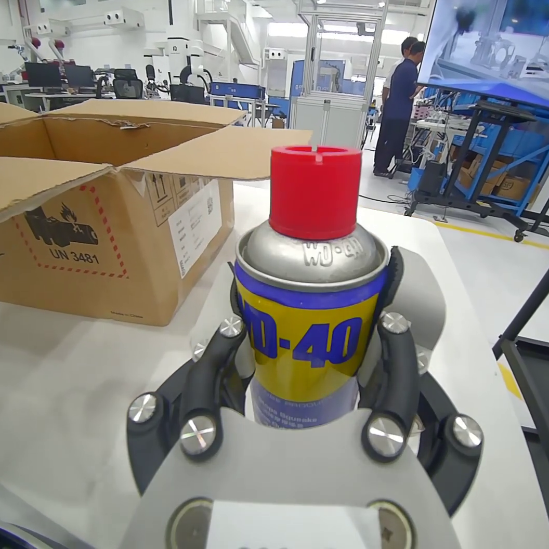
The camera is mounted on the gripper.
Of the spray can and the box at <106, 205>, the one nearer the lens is the spray can.
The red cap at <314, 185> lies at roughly three inches from the camera.
